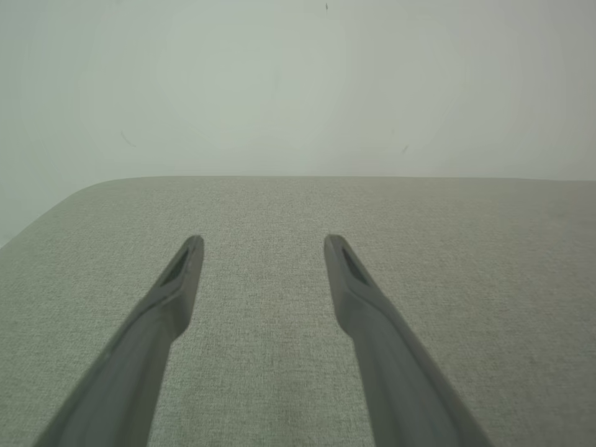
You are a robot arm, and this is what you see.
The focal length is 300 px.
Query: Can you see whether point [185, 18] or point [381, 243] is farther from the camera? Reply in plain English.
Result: It's point [185, 18].
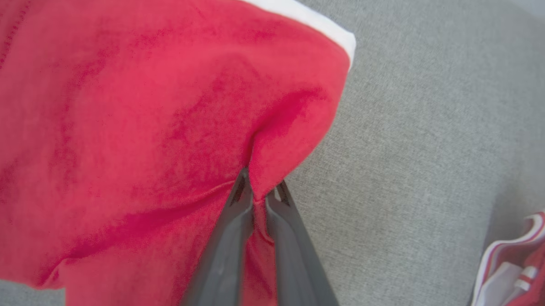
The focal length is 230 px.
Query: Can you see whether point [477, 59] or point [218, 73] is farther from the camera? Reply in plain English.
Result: It's point [477, 59].
